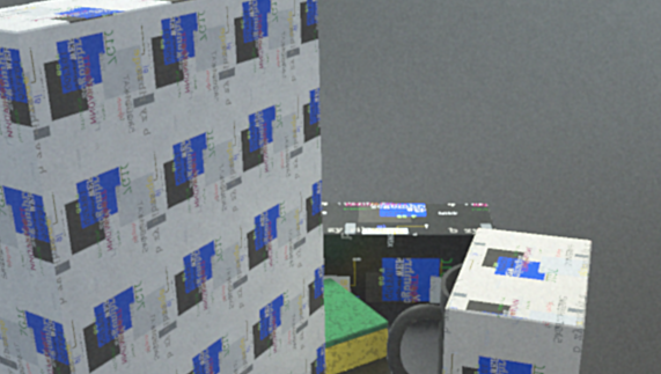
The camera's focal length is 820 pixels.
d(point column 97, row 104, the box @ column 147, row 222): 0.064 meters
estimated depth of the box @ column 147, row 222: 0.380 meters
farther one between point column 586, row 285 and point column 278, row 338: Point column 278, row 338
